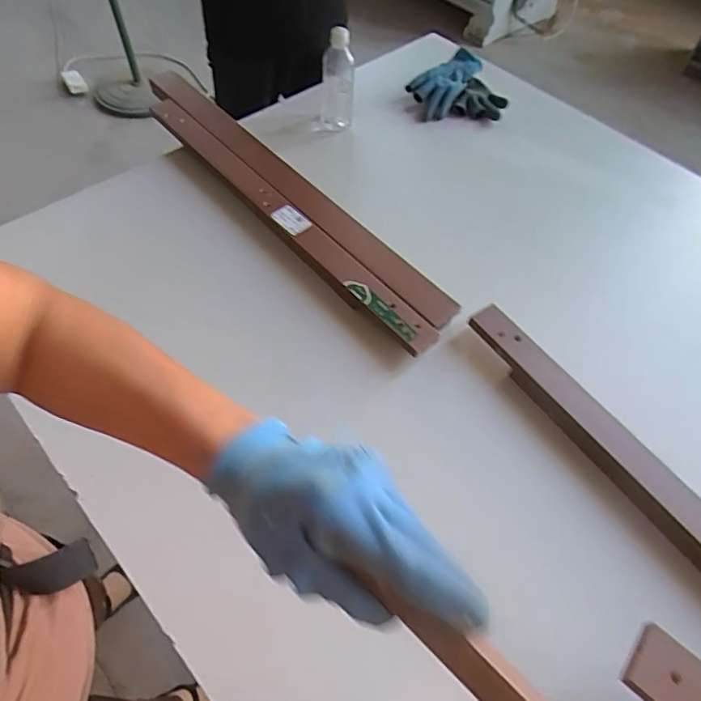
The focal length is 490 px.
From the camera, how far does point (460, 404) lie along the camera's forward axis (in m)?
0.668

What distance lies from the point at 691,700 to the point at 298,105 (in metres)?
1.133

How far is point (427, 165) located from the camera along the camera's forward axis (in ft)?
3.592

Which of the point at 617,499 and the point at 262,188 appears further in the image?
the point at 262,188

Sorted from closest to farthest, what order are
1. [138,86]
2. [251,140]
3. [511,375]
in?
[511,375] < [251,140] < [138,86]

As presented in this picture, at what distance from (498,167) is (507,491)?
75.1cm

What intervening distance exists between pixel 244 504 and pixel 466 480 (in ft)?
1.454

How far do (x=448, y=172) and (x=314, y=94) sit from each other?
0.336 meters

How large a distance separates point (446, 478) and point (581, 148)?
0.795 meters

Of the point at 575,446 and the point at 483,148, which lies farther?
the point at 483,148

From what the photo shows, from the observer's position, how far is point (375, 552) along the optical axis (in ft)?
0.783

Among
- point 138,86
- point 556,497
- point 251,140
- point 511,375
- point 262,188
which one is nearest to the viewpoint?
point 556,497

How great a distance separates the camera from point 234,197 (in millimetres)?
890

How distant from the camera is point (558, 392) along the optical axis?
0.683 m

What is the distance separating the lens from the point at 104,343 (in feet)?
1.087

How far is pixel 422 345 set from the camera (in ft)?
2.305

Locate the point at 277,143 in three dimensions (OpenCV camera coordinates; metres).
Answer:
(-0.152, -0.429, 1.017)

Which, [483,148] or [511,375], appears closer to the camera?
[511,375]

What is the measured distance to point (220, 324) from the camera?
0.930m

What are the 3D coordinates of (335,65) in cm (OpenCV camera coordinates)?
(-3.0, -57.6, 99.0)

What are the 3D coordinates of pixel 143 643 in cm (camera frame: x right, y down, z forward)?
(-47.5, 67.2, 112.6)

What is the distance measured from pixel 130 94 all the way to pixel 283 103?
172.4 centimetres

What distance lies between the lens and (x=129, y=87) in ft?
7.835
